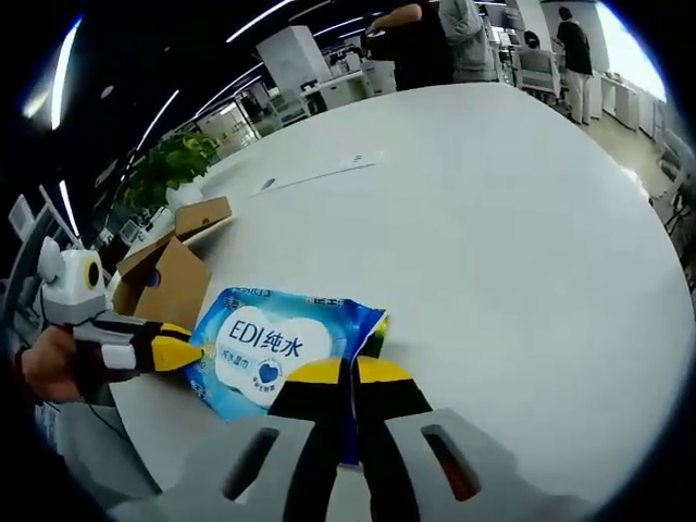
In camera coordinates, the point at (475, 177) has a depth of 24.2 cm.
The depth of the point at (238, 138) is 485.5 cm.
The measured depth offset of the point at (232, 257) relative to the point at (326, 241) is 6.5 cm.
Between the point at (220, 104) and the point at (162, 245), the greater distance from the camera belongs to the point at (220, 104).
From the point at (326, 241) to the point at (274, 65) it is 582.1 cm.
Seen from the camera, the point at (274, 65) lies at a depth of 370.4 cm.
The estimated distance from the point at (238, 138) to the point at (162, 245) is 605.1 cm.
